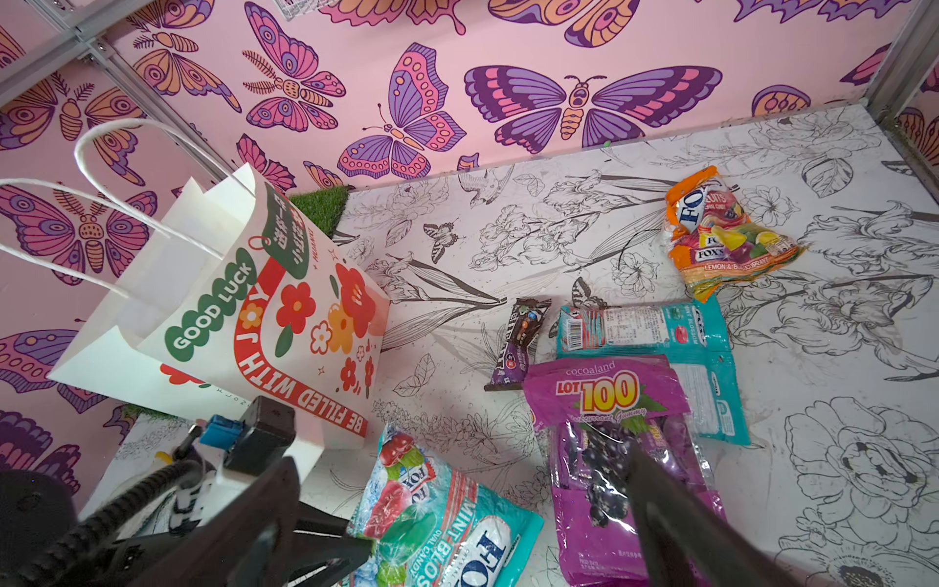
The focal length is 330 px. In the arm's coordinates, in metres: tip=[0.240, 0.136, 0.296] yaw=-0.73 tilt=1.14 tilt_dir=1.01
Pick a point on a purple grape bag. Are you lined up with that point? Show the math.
Purple grape bag: pixel (596, 465)
Spot straight below the gripper: (563, 530)
Gap right in the image ~ 0.037 m
Gap up in the image ~ 0.040 m
Image right, in the arm's axes = (cos(yaw), sin(yaw)) = (cos(-0.73), sin(-0.73)) = (0.745, -0.667)
Image up, in the arm's axes = (-sin(yaw), cos(yaw)) = (0.667, 0.745)
Move = gap right * image right + gap up * image up = 0.037 * (0.745, -0.667) + 0.040 * (0.667, 0.745) = (0.054, 0.005) m
New position = tip + move = (0.240, 0.136) + (0.054, 0.005) = (0.294, 0.141) m
Distance to move = sqrt(0.054**2 + 0.005**2) = 0.054 m
Lined up (within 0.02 m)? 0.054 >= 0.02, so no
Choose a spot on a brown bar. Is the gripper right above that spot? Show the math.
Brown bar: pixel (524, 345)
Spot straight below the gripper: (563, 530)
Gap right in the image ~ -0.018 m
Gap up in the image ~ 0.176 m
Image right, in the arm's axes = (cos(yaw), sin(yaw)) = (cos(-0.73), sin(-0.73)) = (0.745, -0.667)
Image up, in the arm's axes = (-sin(yaw), cos(yaw)) = (0.667, 0.745)
Move = gap right * image right + gap up * image up = -0.018 * (0.745, -0.667) + 0.176 * (0.667, 0.745) = (0.104, 0.143) m
New position = tip + move = (0.240, 0.136) + (0.104, 0.143) = (0.344, 0.279) m
Distance to move = sqrt(0.104**2 + 0.143**2) = 0.177 m
Lined up (within 0.02 m)? 0.177 >= 0.02, so no
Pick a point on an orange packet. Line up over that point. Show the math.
Orange packet: pixel (721, 238)
Spot straight below the gripper: (563, 530)
Gap right in the image ~ 0.209 m
Gap up in the image ~ 0.238 m
Image right, in the arm's axes = (cos(yaw), sin(yaw)) = (cos(-0.73), sin(-0.73)) = (0.745, -0.667)
Image up, in the arm's axes = (-sin(yaw), cos(yaw)) = (0.667, 0.745)
Move = gap right * image right + gap up * image up = 0.209 * (0.745, -0.667) + 0.238 * (0.667, 0.745) = (0.314, 0.038) m
New position = tip + move = (0.240, 0.136) + (0.314, 0.038) = (0.554, 0.174) m
Distance to move = sqrt(0.314**2 + 0.038**2) = 0.316 m
Lined up to begin with (within 0.02 m)? 0.316 >= 0.02, so no
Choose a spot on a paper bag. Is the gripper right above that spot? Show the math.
Paper bag: pixel (229, 304)
Spot straight below the gripper: (563, 530)
Gap right in the image ~ -0.208 m
Gap up in the image ~ 0.127 m
Image right, in the arm's axes = (cos(yaw), sin(yaw)) = (cos(-0.73), sin(-0.73)) = (0.745, -0.667)
Image up, in the arm's axes = (-sin(yaw), cos(yaw)) = (0.667, 0.745)
Move = gap right * image right + gap up * image up = -0.208 * (0.745, -0.667) + 0.127 * (0.667, 0.745) = (-0.070, 0.233) m
New position = tip + move = (0.240, 0.136) + (-0.070, 0.233) = (0.170, 0.369) m
Distance to move = sqrt((-0.070)**2 + 0.233**2) = 0.243 m
Lined up (within 0.02 m)? 0.243 >= 0.02, so no
